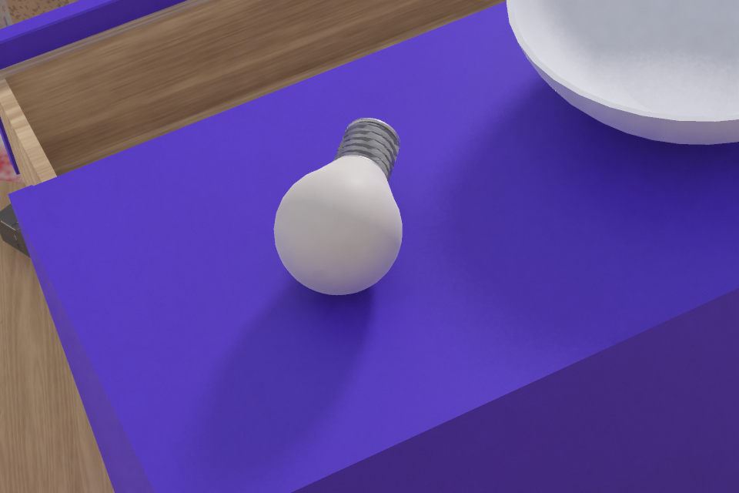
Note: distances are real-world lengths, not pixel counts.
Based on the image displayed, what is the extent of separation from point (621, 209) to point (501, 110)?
0.282 feet

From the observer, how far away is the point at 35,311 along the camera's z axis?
116.5 centimetres

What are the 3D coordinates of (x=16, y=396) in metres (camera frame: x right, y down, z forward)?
(-0.238, 0.101, 1.112)

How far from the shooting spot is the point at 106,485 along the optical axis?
1.052 meters

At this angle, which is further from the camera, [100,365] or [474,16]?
[474,16]

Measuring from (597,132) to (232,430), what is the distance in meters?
0.226

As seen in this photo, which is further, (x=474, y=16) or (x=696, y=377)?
(x=474, y=16)

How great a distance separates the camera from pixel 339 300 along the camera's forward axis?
69.7 centimetres

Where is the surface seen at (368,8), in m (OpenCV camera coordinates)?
(-0.001, -0.139, 0.957)

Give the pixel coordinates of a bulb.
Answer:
(344,215)

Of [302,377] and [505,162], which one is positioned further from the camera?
[505,162]

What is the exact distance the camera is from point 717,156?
73.4cm

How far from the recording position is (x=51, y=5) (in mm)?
1186

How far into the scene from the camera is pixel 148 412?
66.4 centimetres

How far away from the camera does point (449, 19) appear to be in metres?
0.986

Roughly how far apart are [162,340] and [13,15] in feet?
1.950

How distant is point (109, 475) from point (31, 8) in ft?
1.418

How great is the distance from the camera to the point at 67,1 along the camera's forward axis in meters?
1.173
